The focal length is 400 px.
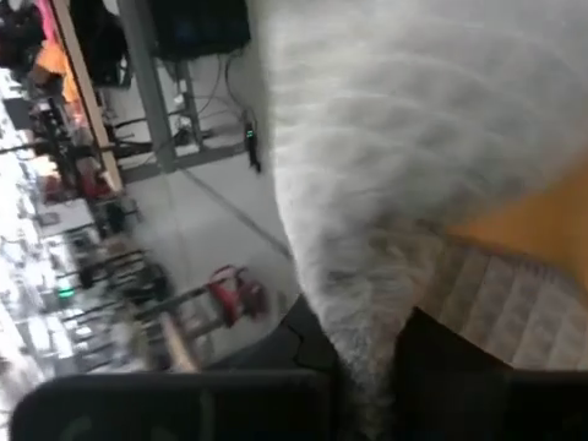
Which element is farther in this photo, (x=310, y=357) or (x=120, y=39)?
(x=120, y=39)

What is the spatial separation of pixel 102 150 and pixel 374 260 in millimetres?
2255

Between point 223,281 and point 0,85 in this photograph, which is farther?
point 0,85

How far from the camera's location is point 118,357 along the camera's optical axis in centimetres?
326.5

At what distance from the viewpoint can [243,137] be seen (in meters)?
2.530

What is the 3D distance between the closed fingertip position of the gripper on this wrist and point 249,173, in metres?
2.581

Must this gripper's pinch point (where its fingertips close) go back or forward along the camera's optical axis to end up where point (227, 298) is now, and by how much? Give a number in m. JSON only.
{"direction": "forward", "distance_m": 2.983}

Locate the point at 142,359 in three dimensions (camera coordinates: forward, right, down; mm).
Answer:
(3092, -1167, 1076)

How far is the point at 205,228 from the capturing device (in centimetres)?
386.1

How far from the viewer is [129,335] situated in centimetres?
331.7

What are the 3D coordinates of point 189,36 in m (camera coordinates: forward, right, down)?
(1.952, -0.508, -0.897)

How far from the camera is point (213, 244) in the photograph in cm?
378.4

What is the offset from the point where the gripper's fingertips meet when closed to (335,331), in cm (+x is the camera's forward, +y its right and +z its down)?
(-3.8, -0.7, 0.0)

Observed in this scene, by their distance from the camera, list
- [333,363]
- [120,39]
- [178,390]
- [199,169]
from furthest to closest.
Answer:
1. [199,169]
2. [120,39]
3. [333,363]
4. [178,390]

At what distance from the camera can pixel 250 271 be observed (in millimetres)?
3192

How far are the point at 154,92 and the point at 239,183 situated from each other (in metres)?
0.889

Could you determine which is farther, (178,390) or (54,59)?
(54,59)

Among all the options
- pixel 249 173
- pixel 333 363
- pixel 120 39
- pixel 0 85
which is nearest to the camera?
pixel 333 363

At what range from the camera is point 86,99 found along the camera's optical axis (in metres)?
1.921

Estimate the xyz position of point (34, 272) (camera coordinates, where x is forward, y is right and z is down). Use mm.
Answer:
(4618, -2959, 596)

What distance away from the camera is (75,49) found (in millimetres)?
1826

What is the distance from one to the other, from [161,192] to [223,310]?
7.869ft

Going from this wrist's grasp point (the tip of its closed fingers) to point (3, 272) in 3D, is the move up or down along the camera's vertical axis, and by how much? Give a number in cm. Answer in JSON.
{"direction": "down", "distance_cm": 55.1}

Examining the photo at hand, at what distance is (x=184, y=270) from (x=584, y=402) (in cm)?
534.4

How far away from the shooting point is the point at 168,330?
8.870ft

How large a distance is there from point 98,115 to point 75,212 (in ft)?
13.250

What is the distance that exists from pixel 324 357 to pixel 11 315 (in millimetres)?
5420
